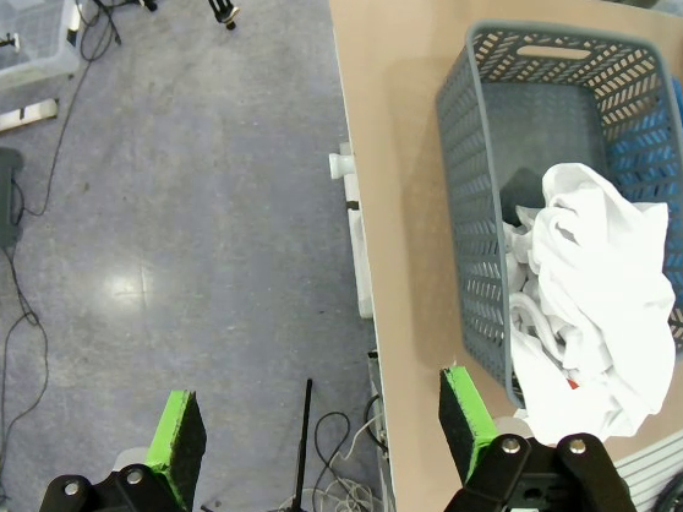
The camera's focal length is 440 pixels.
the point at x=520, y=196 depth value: 16.9 inches
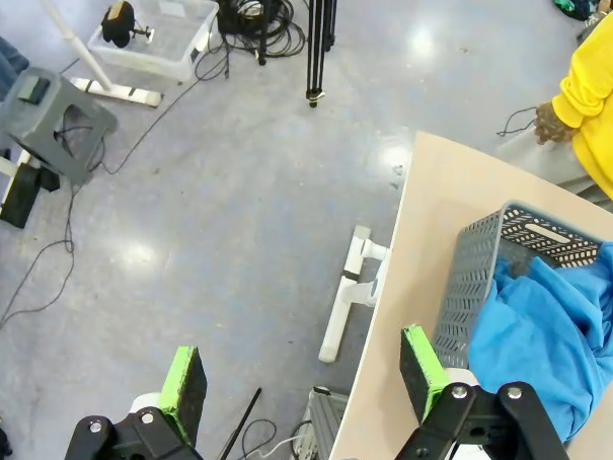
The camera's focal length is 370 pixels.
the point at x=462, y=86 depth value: 59.7 inches
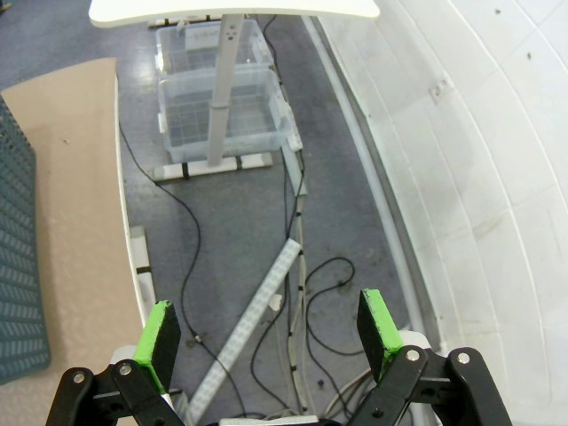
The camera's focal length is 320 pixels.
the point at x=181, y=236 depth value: 47.6 inches
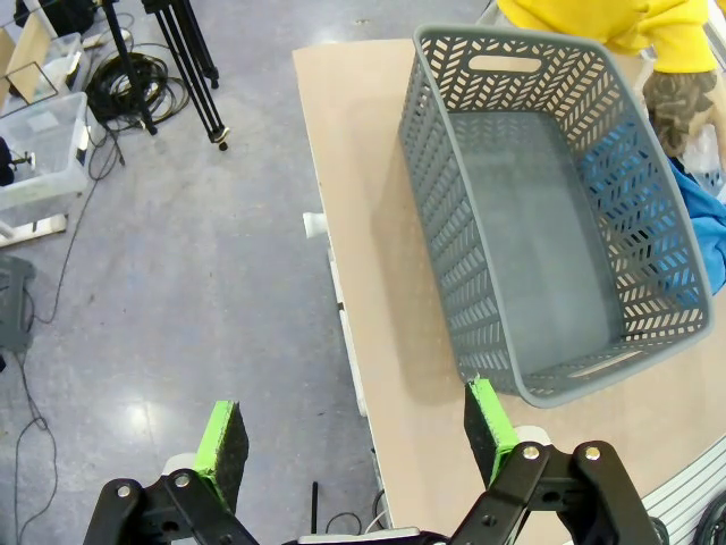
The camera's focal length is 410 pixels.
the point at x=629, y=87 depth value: 12.3 inches
